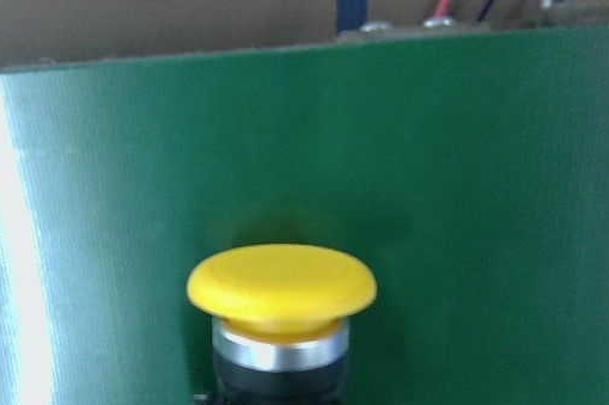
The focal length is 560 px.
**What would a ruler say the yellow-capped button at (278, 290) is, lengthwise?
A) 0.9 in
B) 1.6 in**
B

